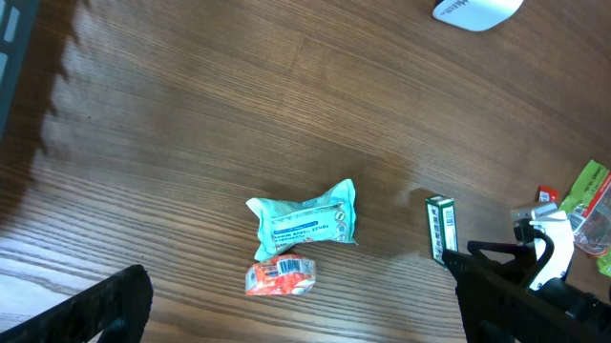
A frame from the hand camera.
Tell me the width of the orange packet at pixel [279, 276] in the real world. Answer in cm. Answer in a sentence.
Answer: I'd say 4.0 cm.
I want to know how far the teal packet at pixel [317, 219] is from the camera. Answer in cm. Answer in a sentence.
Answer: I'd estimate 33.6 cm.
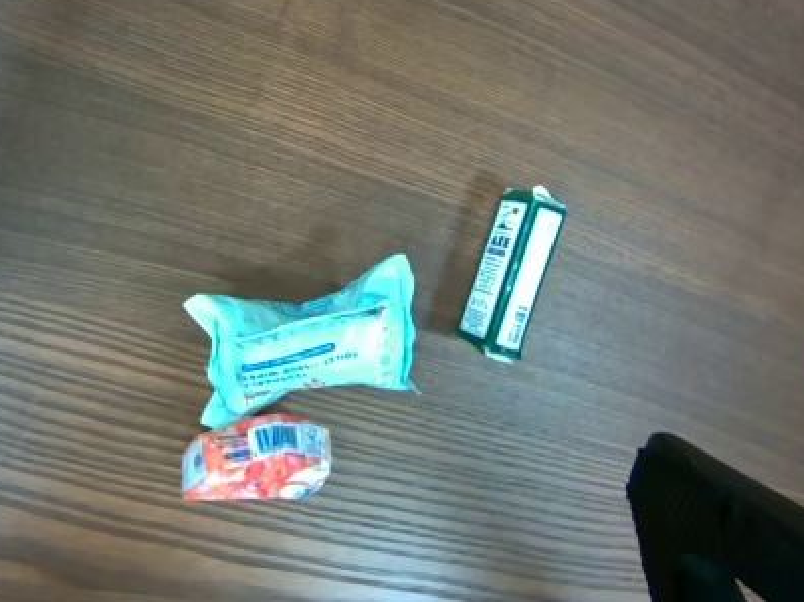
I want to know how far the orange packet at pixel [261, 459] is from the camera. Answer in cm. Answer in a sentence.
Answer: I'd estimate 33.0 cm.
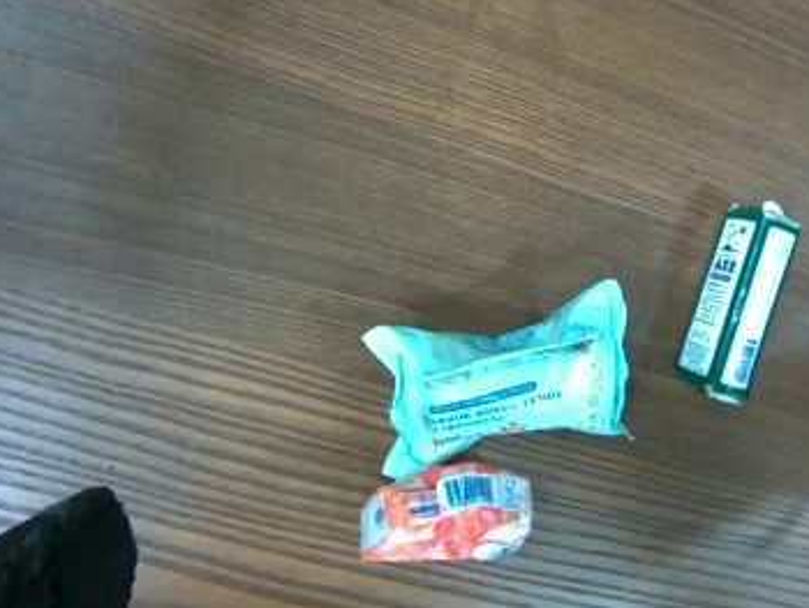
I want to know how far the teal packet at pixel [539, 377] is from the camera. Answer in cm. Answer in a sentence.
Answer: I'd estimate 33.7 cm.
